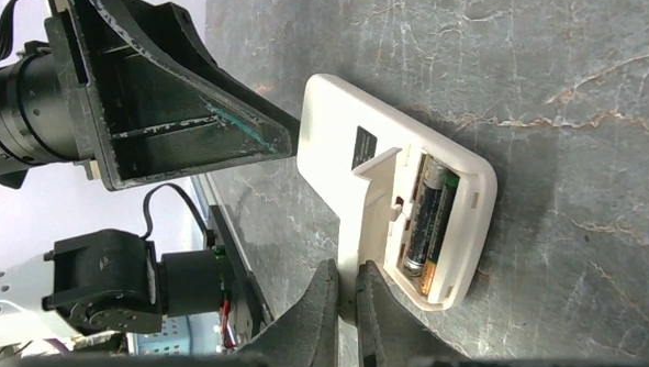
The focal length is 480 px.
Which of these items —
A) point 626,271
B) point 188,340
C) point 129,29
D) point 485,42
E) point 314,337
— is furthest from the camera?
point 188,340

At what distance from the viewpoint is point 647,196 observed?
0.101 m

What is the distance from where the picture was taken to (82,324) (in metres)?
0.406

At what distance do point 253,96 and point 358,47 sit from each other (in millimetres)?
75

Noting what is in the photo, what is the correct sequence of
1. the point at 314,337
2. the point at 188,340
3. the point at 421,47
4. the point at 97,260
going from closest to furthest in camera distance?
the point at 314,337
the point at 421,47
the point at 97,260
the point at 188,340

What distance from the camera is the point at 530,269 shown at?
13.2 centimetres

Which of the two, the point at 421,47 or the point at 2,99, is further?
the point at 2,99

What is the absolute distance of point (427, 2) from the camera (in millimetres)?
176

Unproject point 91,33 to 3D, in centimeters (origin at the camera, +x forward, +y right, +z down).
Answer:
(22.3, -10.4, -6.7)

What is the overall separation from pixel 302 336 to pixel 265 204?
11.76 inches

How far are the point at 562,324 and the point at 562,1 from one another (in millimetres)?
85

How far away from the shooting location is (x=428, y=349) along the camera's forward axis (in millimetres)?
77

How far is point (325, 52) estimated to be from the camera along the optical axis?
26.3 cm

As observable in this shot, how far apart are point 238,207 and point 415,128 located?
32.0 centimetres

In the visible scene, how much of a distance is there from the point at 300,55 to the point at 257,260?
0.185 meters

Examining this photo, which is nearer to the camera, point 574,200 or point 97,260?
point 574,200

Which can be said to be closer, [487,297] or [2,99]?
[487,297]

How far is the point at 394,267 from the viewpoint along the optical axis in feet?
0.526

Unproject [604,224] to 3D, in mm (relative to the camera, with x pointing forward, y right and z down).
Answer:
(111, 68, 10)

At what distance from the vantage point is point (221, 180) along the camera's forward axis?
1.752 feet

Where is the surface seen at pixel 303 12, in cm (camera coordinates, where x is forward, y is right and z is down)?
(29.1, -1.2, -10.1)

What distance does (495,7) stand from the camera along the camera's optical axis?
144 mm
